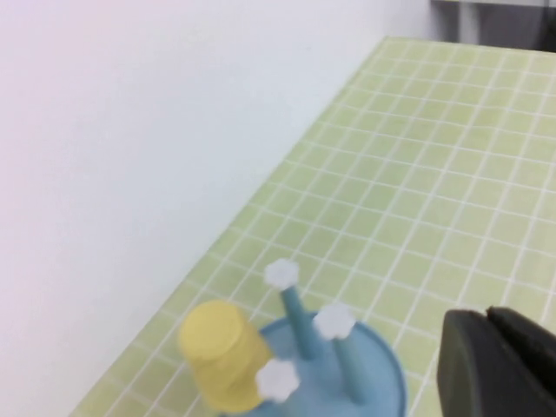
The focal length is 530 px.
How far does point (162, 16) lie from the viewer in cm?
54.0

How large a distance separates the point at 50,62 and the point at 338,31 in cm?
46.4

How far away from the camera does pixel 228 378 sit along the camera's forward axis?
0.441 m

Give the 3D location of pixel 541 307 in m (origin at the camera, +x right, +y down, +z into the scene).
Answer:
(0.242, 0.086, 0.494)

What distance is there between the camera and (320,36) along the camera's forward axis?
76.4 centimetres

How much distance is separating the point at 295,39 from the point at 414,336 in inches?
16.87

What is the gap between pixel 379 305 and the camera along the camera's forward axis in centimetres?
54.2

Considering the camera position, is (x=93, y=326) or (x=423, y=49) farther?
(x=423, y=49)

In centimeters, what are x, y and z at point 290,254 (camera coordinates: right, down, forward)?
(1.3, 4.9, 62.9)

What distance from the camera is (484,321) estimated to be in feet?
0.344

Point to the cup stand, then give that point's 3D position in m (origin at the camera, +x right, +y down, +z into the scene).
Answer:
(382,378), at (0.094, 0.151, 0.488)

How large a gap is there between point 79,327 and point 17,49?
0.932ft

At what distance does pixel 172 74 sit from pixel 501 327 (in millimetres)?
522

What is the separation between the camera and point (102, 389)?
587mm

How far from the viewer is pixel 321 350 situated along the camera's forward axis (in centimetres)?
54.3

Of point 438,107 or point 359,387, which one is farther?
point 438,107

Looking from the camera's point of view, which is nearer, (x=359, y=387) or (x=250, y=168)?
(x=359, y=387)

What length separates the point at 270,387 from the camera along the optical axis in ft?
1.290
